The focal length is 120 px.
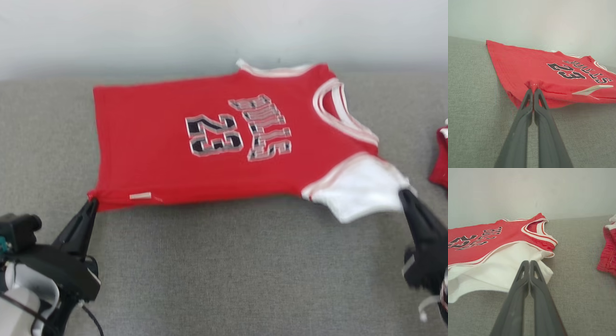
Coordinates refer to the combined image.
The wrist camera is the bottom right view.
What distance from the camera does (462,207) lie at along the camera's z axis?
53.1 cm

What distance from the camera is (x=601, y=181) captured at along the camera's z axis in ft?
1.198

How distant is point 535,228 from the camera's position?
28.4 centimetres

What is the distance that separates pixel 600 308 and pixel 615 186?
415 millimetres

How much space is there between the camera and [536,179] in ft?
1.303

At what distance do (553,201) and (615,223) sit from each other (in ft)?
1.000

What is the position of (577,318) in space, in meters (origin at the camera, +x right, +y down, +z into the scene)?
(0.055, 0.078, 0.133)

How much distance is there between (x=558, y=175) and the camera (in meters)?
0.378

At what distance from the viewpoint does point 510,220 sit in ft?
1.736

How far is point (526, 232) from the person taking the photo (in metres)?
0.255

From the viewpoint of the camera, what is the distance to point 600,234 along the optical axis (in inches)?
9.25

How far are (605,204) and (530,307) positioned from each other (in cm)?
44.8

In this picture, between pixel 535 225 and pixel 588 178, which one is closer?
pixel 535 225

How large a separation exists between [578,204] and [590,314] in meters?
0.403

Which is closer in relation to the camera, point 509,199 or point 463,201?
point 509,199

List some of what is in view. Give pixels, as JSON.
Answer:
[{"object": "sleeve", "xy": [488, 273]}]

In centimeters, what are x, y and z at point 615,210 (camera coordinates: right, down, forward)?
(31.0, -15.6, 41.5)

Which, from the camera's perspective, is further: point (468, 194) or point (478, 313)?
point (468, 194)
